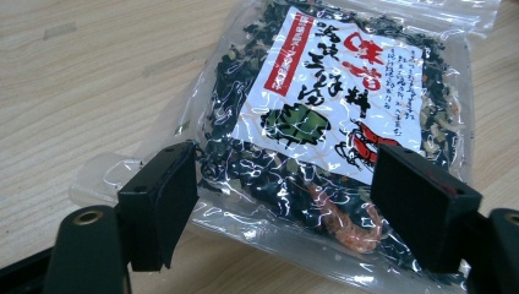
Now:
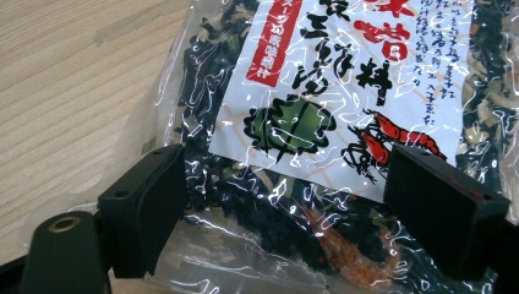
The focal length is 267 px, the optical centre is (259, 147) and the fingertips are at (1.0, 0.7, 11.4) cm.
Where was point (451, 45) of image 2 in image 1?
[409, 86]
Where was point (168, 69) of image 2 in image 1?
[204, 74]
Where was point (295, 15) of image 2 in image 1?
[300, 52]
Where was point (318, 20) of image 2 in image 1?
[317, 57]
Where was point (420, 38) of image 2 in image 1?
[388, 78]
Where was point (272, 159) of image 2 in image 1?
[282, 146]
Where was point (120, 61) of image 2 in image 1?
[161, 90]
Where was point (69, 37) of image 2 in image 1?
[123, 70]
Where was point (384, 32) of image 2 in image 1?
[364, 71]
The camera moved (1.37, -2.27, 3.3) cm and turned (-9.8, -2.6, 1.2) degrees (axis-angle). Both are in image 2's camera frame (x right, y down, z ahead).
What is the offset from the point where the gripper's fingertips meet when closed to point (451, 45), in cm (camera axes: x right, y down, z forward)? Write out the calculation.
Same point in image 1: (409, 86)
Lens distortion: small
Corrected for the turn = (409, 86) rotated by (9.8, 2.6, -1.2) degrees = (433, 29)
Parallax in x = 433 - 451 = -18 px
Pixels from centre = 433 - 259 = 174 px
Depth = (focal length · move right - pixels from centre · move ahead) / parallax = (267 · 1.37 - 174 · 3.3) / (-18) = (365.79 - 574.2) / (-18) = -208.41 / (-18) = 11.6 cm
Right of the camera = (x - centre x) · depth / focal length = (451 - 259) · 11.6 / 267 = 8.3 cm
Down from the camera = (y - centre y) · depth / focal length = (45 - 147) · 11.6 / 267 = -4.4 cm
From the fingertips = (right, down, depth) - fingertips = (8.3, -4.4, 11.6) - (1.0, 0.7, 11.4) = (7.3, -5.1, 0.2) cm
Between the fingers? no
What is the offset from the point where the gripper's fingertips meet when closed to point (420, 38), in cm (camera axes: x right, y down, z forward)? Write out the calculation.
Same point in image 1: (388, 78)
Lens distortion: small
Corrected for the turn = (388, 78) rotated by (9.8, 2.6, -1.2) degrees = (410, 21)
Parallax in y = 21 - 38 = -17 px
Pixels from centre = 21 - 147 = -126 px
Depth = (focal length · move down - pixels from centre · move ahead) / parallax = (267 · (-2.27) - (-126) · 3.3) / (-17) = (-606.09 - (-415.8)) / (-17) = -190.29 / (-17) = 11.2 cm
Right of the camera = (x - centre x) · depth / focal length = (420 - 259) · 11.2 / 267 = 6.8 cm
Down from the camera = (y - centre y) · depth / focal length = (38 - 147) · 11.2 / 267 = -4.6 cm
From the fingertips = (right, down, depth) - fingertips = (6.8, -4.6, 11.2) - (1.0, 0.7, 11.4) = (5.8, -5.3, -0.2) cm
Between the fingers? no
